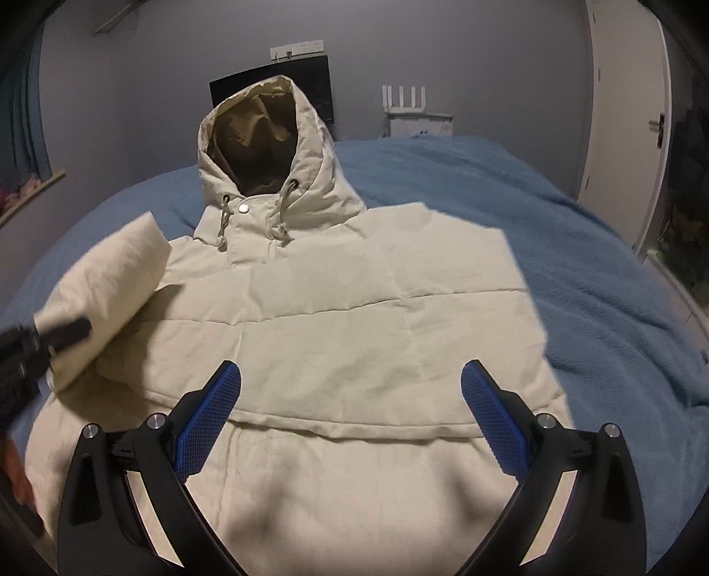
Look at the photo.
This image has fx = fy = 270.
The white cabinet at <421, 125> and the blue blanket at <576, 275> differ in depth, and the closer of them is the blue blanket.
The spot at pixel <322, 242> lies at roughly 32 cm from the camera.
The white cabinet at <421, 125> lies at a distance from the blue blanket at <576, 275> of about 145 cm.
Measured in 3D, the distance from the spot at pixel <322, 242> to the spot at pixel <205, 491> is 28 cm.
The range from the camera to the spot at pixel <347, 203> is 35 cm.
Along the camera's viewing axis, the spot at pixel <205, 491> is 13 cm out.
The depth of the spot at pixel <510, 274> is 23 cm.
The distance of the spot at pixel <407, 259> from the spot at pixel <347, 203> is about 14 cm.
